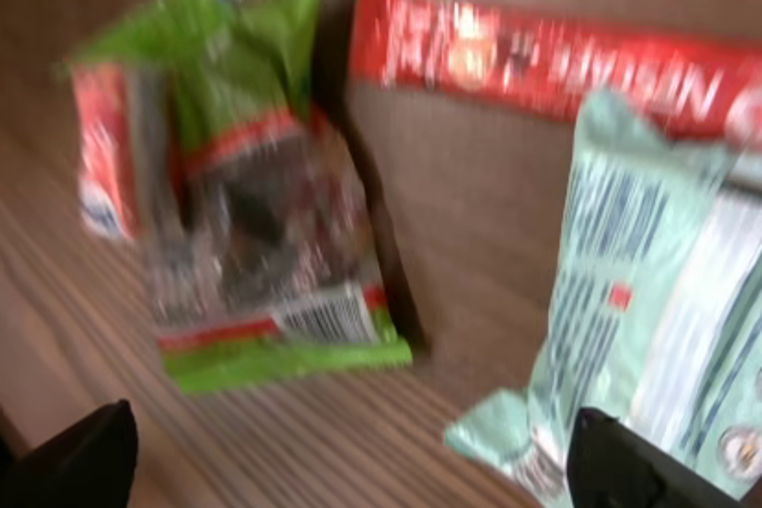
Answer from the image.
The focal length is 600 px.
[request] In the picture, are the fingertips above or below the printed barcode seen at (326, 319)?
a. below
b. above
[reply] a
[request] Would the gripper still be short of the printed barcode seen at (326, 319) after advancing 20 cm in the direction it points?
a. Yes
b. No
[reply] b
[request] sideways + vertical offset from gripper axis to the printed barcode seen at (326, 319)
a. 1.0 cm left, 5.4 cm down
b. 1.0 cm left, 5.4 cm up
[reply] a
